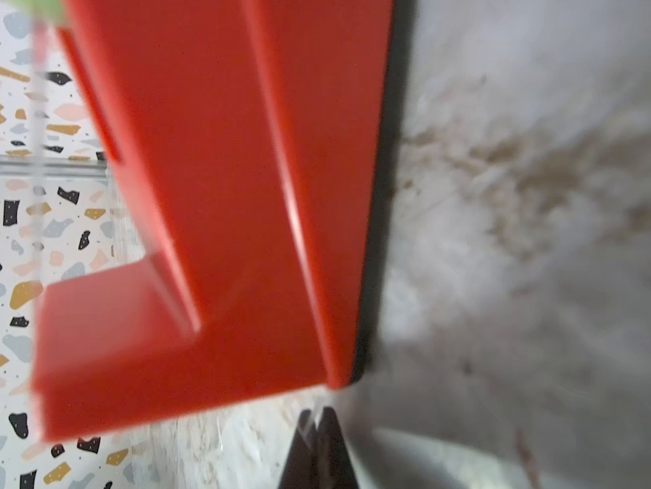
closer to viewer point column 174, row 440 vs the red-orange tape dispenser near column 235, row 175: The red-orange tape dispenser near column 235, row 175
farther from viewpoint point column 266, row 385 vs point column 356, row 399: Point column 356, row 399
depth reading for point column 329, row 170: 0.06 meters
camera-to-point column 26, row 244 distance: 0.67 meters
